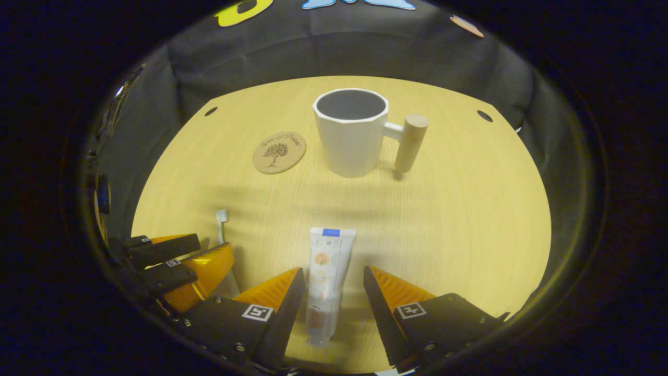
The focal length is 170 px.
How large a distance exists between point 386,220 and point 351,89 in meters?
0.192

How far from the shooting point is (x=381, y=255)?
184 millimetres

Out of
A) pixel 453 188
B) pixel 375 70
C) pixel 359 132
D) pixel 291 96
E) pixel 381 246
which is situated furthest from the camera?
pixel 375 70

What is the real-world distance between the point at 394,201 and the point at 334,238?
0.095 meters

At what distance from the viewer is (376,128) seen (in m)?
0.159

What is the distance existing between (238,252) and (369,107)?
0.281m

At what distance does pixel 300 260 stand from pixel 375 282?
0.350 feet

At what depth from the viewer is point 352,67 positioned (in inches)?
16.29

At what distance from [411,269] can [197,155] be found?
1.603ft

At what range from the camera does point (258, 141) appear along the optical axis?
0.289m

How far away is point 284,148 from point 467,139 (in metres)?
0.369

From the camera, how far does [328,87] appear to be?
379mm

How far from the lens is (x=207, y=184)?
0.252 meters

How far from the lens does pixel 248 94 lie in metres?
0.421

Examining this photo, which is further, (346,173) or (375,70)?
(375,70)

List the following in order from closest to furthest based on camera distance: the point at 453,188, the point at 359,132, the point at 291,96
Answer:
1. the point at 359,132
2. the point at 453,188
3. the point at 291,96

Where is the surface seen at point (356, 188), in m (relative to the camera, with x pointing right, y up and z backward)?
(0.029, 0.007, -0.228)

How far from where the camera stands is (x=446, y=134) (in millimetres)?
263

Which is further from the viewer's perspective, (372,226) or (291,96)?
(291,96)

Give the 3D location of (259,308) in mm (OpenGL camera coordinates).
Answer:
(-41, -72, -65)

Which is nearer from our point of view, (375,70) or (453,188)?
(453,188)

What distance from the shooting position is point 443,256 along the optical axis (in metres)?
0.172

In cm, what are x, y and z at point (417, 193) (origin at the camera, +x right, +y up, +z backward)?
(11.6, -0.1, -21.6)
